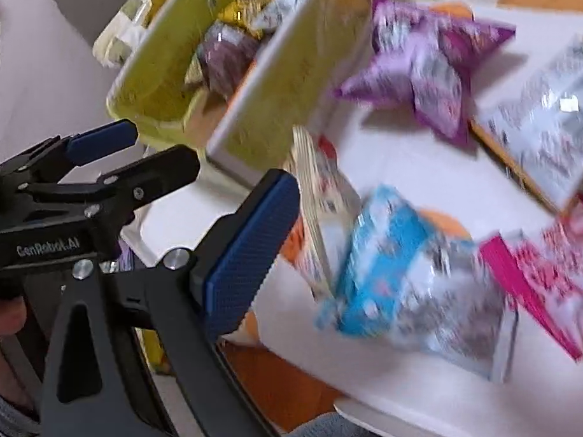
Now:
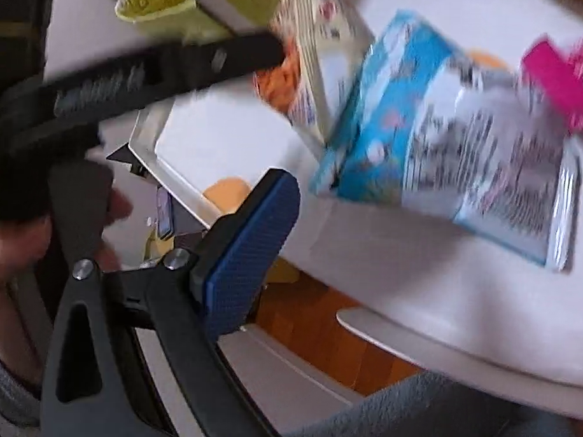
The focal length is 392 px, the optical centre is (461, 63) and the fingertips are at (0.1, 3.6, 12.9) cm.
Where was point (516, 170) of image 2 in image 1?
[471, 324]
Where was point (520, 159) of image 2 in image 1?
[475, 317]
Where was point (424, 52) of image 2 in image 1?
[404, 233]
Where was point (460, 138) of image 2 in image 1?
[433, 306]
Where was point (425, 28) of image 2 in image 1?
[405, 207]
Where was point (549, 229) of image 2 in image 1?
[493, 357]
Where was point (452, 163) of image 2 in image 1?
[426, 320]
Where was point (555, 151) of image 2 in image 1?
[499, 307]
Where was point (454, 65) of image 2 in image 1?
[428, 251]
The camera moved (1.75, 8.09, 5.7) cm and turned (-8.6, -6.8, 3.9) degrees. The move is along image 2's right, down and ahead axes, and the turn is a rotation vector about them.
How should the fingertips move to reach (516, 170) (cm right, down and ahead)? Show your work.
Match in image 1: (471, 324)
Lens distortion: too large to triangulate
Depth by eye ≈ 16.6 cm
Right of the camera ≈ 2.4 cm
Down from the camera ≈ 4.7 cm
From the fingertips = (right, down, depth) - fingertips = (2.4, 4.7, 16.6) - (0.1, 3.6, 12.9) = (2.3, 1.1, 3.7) cm
Between the fingers? no
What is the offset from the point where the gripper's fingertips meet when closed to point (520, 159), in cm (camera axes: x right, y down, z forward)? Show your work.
Match in image 1: (475, 317)
Lens distortion: too large to triangulate
Depth by eye ≈ 16.8 cm
Right of the camera = (x - centre x) · depth / focal length = (520 - 461) · 16.8 / 392 = 2.5 cm
Down from the camera = (y - centre y) · depth / focal length = (159 - 63) · 16.8 / 392 = 4.1 cm
From the fingertips = (right, down, depth) - fingertips = (2.5, 4.1, 16.8) - (0.1, 3.6, 12.9) = (2.4, 0.5, 3.9) cm
Between the fingers? no
